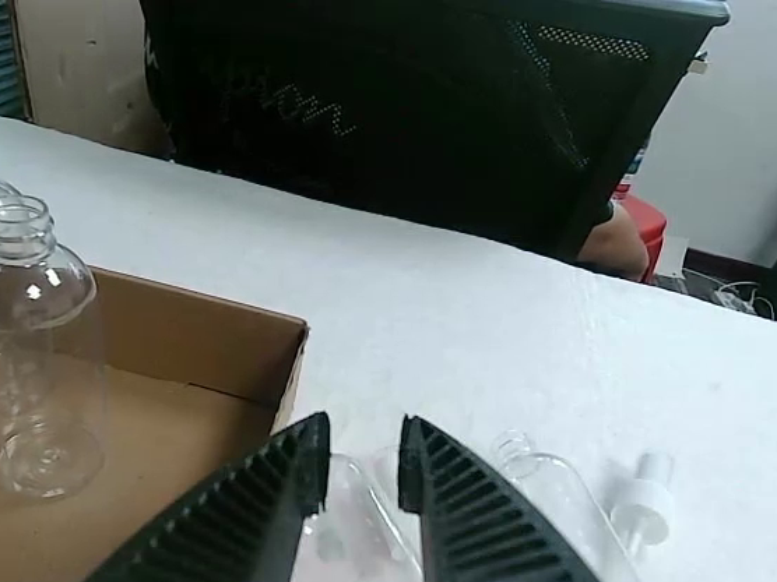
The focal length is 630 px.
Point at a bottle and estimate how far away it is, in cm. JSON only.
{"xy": [25, 307], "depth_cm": 19.8}
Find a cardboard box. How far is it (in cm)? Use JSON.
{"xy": [203, 369], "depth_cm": 28.6}
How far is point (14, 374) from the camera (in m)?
0.210
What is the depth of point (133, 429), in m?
0.268
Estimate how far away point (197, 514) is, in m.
0.100
